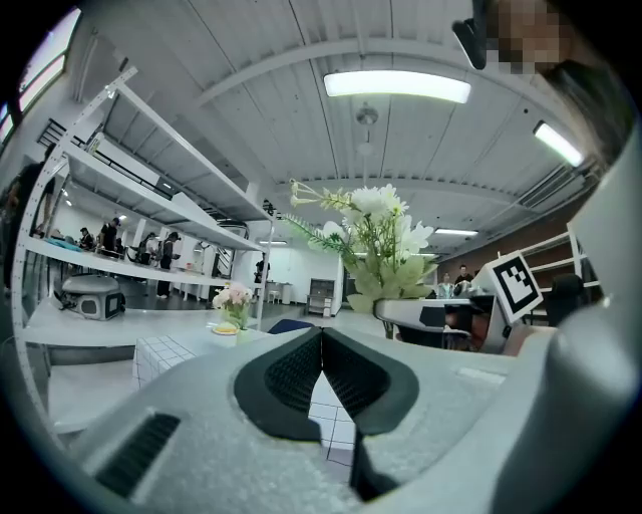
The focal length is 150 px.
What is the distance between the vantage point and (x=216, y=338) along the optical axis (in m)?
0.612

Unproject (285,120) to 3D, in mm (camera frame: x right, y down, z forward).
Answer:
(-441, -1649, 1499)

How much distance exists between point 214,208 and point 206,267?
2829 millimetres

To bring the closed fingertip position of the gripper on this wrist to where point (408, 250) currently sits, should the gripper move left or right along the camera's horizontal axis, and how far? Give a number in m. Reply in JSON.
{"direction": "right", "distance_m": 0.131}

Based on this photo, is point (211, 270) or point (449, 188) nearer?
point (449, 188)

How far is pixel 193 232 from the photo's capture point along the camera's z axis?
1.238 m

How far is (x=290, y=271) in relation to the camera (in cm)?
533.8

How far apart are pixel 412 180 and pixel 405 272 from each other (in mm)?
2821

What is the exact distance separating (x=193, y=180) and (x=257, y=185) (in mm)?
1323

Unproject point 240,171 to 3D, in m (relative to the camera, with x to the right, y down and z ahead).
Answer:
(-1.296, -1.327, 2.091)

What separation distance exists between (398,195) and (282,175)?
89.90 inches

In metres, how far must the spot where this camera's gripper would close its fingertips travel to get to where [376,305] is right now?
0.097

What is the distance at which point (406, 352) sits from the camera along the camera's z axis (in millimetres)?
67

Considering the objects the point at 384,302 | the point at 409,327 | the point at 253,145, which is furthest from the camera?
the point at 253,145

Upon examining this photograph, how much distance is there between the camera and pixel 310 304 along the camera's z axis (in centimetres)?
512.5

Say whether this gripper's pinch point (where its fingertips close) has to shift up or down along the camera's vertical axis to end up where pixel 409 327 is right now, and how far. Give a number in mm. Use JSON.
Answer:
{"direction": "down", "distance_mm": 29}

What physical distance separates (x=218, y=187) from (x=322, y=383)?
1.675m

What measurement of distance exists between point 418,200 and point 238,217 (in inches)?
131.32

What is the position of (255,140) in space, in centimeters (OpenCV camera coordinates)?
(-94.2, -163.2, 177.3)

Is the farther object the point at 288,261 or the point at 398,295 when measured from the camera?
the point at 288,261

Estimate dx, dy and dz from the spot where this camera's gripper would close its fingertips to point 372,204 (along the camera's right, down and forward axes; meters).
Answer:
(0.066, -0.124, 0.096)

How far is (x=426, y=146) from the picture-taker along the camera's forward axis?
1.544 meters

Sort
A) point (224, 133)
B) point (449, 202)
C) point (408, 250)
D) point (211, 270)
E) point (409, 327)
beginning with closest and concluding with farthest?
1. point (409, 327)
2. point (408, 250)
3. point (224, 133)
4. point (449, 202)
5. point (211, 270)

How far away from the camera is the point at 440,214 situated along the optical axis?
10.003 feet

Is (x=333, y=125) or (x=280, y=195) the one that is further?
(x=280, y=195)

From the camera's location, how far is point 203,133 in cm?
131.4

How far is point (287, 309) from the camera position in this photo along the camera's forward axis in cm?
445.7
